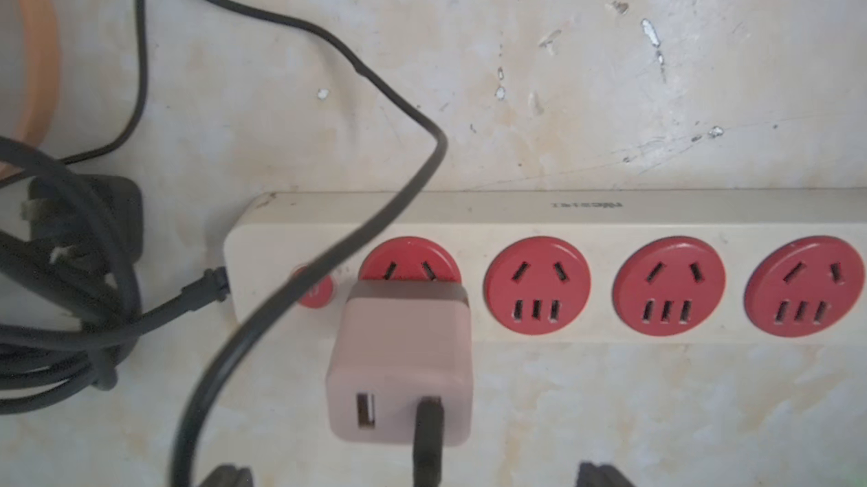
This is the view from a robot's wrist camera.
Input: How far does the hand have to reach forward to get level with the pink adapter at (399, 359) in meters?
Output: Looking down the gripper's axis, the fingertips are behind the pink adapter at (399, 359) by 0.036 m.
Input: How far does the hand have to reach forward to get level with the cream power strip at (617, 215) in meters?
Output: Looking down the gripper's axis, the fingertips are behind the cream power strip at (617, 215) by 0.081 m.
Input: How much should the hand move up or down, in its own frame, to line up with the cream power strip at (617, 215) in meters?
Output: On the wrist cam picture, the cream power strip at (617, 215) is away from where the fingers aim, vertically, by 0.016 m up.
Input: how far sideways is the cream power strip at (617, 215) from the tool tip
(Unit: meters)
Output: Measured sideways from the fingers, the position of the cream power strip at (617, 215) is 0.075 m right.
